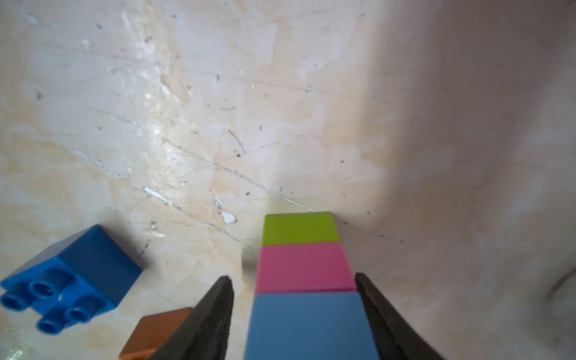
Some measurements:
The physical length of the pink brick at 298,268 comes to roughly 3 cm.
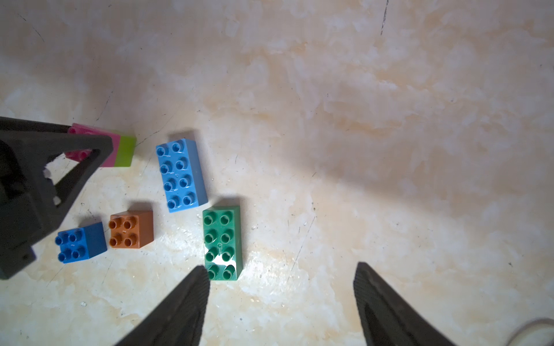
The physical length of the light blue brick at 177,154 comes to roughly 6 cm.
